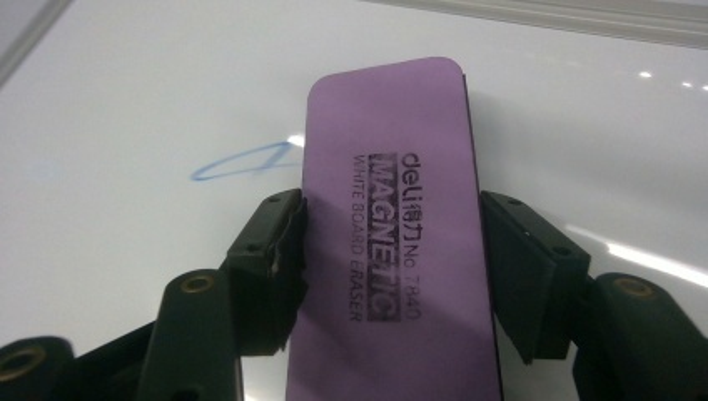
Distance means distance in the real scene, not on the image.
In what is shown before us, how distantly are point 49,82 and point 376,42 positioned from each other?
186 mm

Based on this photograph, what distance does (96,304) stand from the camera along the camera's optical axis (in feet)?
0.470

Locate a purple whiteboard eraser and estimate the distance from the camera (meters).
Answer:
(393, 233), 0.086 meters

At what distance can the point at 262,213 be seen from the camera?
0.086 m

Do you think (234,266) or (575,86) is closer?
(234,266)

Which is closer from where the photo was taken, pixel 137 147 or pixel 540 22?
pixel 540 22

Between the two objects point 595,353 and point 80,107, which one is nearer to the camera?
point 595,353

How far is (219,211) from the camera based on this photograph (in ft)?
0.477

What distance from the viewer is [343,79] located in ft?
0.341

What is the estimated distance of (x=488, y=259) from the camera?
0.263 feet

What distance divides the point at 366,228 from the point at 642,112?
0.106m

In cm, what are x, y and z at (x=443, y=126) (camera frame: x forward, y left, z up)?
(9.1, -2.3, 1.9)

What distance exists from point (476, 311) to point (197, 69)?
0.553 feet

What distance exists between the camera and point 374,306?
0.081m

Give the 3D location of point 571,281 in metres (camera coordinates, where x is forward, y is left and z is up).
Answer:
(0.064, -0.039, -0.015)

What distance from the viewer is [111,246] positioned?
15.2 centimetres

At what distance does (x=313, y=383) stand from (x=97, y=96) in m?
0.191

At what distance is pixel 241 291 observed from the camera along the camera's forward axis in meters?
0.069
